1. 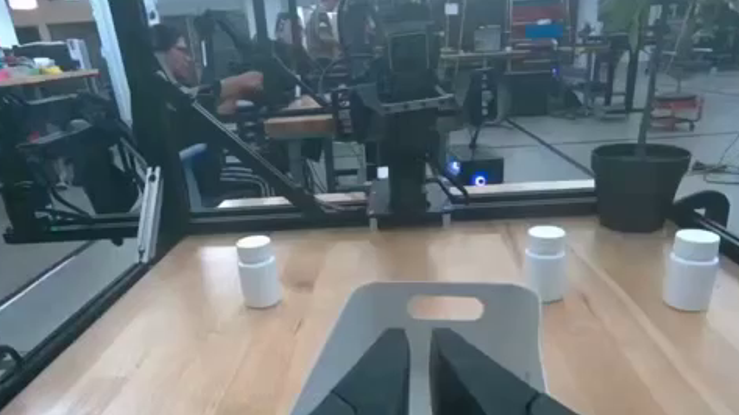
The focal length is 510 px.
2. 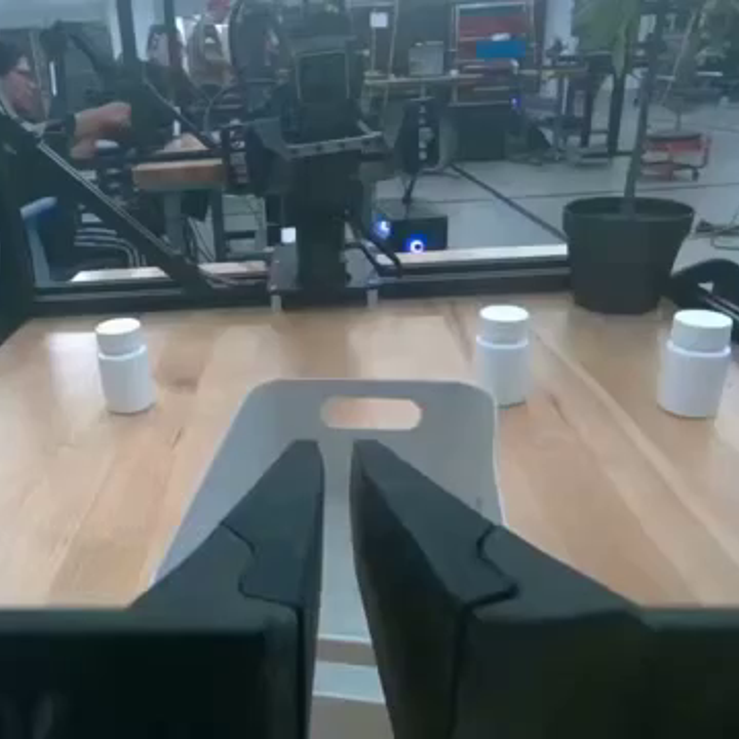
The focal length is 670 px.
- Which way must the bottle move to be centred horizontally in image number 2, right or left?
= right
